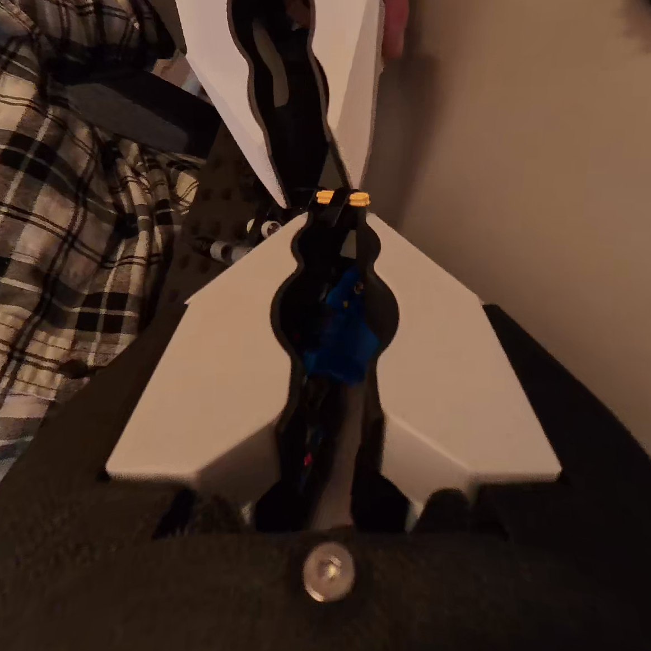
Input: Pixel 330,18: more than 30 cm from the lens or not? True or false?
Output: false
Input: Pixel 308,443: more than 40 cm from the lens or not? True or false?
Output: false
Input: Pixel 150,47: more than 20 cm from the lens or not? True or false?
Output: true
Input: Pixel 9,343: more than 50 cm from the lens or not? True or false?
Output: false
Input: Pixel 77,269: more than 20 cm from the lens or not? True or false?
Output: true
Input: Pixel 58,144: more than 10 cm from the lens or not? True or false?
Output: true
